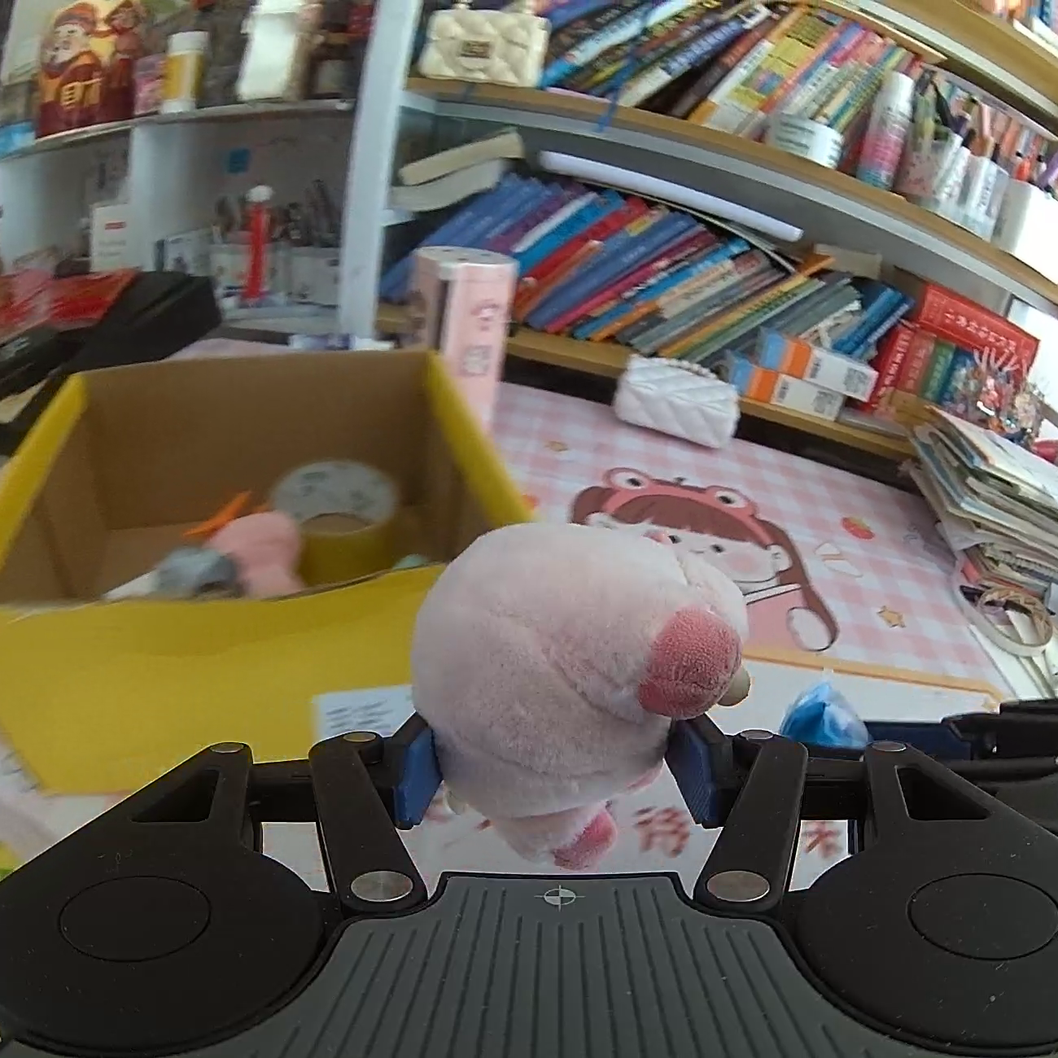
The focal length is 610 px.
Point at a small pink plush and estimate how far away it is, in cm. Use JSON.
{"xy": [561, 644], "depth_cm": 10.4}
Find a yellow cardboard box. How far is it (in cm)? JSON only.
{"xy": [101, 692], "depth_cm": 16.9}
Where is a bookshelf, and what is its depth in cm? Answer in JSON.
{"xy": [784, 185], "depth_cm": 57.9}
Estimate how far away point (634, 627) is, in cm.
10.1
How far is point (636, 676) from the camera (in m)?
0.101
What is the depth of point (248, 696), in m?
0.199
